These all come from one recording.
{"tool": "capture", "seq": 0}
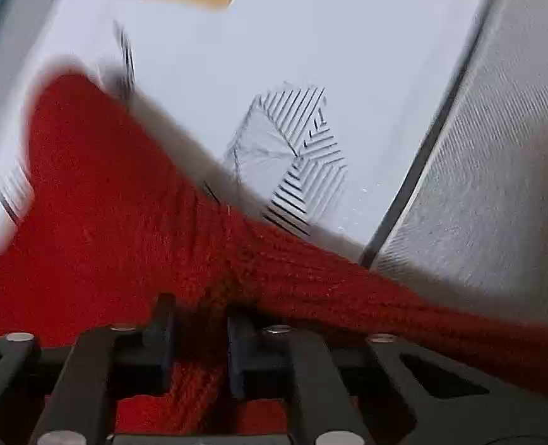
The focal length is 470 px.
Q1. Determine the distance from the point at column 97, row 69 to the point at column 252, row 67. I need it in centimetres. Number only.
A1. 12.5

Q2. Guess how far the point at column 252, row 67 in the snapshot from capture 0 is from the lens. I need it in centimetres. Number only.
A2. 20.8

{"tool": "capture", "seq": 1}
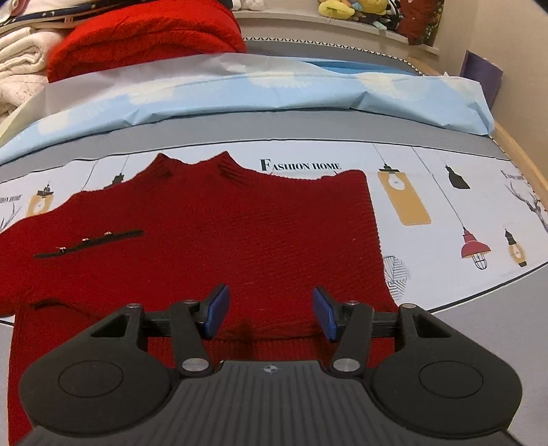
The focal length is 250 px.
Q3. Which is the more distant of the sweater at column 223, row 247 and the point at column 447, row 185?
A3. point at column 447, row 185

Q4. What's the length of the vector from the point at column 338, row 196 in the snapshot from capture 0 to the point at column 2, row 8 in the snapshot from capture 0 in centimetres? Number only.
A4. 43.3

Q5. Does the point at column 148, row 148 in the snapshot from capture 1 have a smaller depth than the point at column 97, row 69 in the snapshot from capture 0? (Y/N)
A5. N

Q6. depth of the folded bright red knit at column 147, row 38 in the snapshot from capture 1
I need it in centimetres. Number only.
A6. 43.4

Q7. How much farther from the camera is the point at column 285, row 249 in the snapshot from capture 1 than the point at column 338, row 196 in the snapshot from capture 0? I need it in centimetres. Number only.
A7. 9.2

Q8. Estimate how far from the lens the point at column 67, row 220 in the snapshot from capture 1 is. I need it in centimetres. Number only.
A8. 28.0

